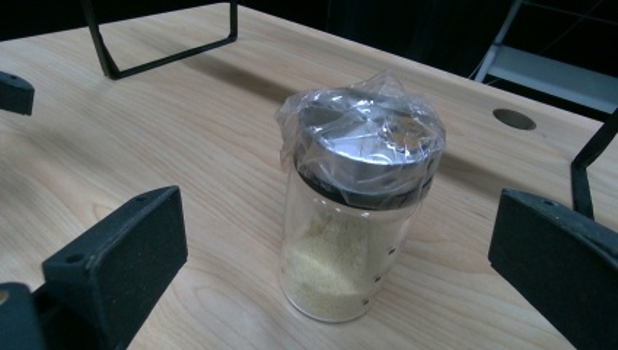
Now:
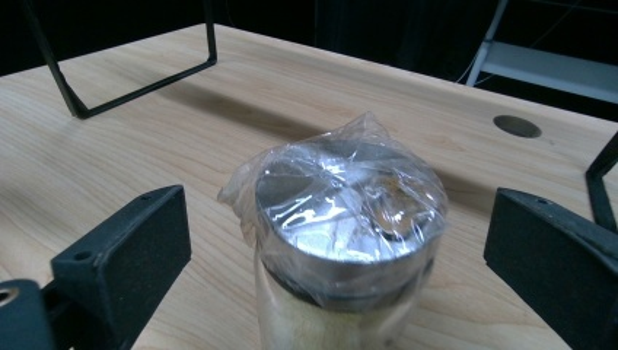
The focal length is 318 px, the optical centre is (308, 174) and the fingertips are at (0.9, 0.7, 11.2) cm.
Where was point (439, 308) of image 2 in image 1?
[429, 257]
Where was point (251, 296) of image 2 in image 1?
[269, 235]
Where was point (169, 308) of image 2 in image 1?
[199, 237]
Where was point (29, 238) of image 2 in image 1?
[75, 174]
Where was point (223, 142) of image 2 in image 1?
[244, 110]
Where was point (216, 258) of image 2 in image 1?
[239, 203]
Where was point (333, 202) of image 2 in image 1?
[359, 128]
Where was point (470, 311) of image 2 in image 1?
[456, 262]
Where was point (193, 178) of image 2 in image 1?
[216, 138]
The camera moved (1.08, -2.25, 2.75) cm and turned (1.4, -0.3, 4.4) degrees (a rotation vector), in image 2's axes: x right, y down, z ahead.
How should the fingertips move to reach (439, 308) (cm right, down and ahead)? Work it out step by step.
Same point in image 1: (429, 257)
Lens distortion: small
Without the rotation = (429, 257) rotated by (-1.4, 0.3, -4.4) degrees = (438, 256)
Shift in y = 256 − 308 = -52 px
Pixels from centre = 256 − 174 = 82 px
Depth = (focal length × move down − pixels from centre × move ahead) ÷ shift = (318 × (-2.25) − 82 × 2.75) ÷ (-52) = (-715.5 − 225.5) ÷ (-52) = -941 ÷ (-52) = 18.1 cm
Right of the camera = (x − centre x) × depth ÷ focal length = (439 − 308) × 18.1 ÷ 318 = 7.5 cm
Down from the camera = (y − centre y) × depth ÷ focal length = (308 − 174) × 18.1 ÷ 318 = 7.6 cm
Offset = (right, down, depth) − fingertips = (7.5, 7.6, 18.1) − (0.9, 0.7, 11.2) = (6.6, 6.9, 6.9) cm
Would the fingertips close on that exact spot? no
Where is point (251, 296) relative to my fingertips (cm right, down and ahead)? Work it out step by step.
Same point in image 1: (269, 235)
Lens distortion: small
Without the rotation = (269, 235) rotated by (-1.4, 0.3, -4.4) degrees = (276, 246)
Shift in y = 246 − 296 = -50 px
Pixels from centre = 246 − 174 = 72 px
Depth = (focal length × move down − pixels from centre × move ahead) ÷ shift = (318 × (-2.25) − 72 × 2.75) ÷ (-50) = (-715.5 − 198) ÷ (-50) = -913.5 ÷ (-50) = 18.3 cm
Right of the camera = (x − centre x) × depth ÷ focal length = (251 − 308) × 18.3 ÷ 318 = -3.3 cm
Down from the camera = (y − centre y) × depth ÷ focal length = (296 − 174) × 18.3 ÷ 318 = 7.0 cm
Offset = (right, down, depth) − fingertips = (-3.3, 7.0, 18.3) − (0.9, 0.7, 11.2) = (-4.2, 6.3, 7.1) cm
Would the fingertips close on that exact spot? no
